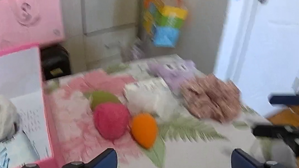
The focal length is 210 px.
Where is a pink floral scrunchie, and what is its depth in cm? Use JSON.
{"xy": [212, 98], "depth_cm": 37.4}
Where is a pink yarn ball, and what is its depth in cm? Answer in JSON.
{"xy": [111, 120], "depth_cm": 29.6}
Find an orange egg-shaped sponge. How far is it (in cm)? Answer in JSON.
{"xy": [144, 129], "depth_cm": 29.8}
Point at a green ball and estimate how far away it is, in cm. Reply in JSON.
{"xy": [102, 98], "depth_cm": 32.8}
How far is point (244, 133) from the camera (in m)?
0.35
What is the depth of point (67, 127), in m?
0.32
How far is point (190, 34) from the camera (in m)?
0.89
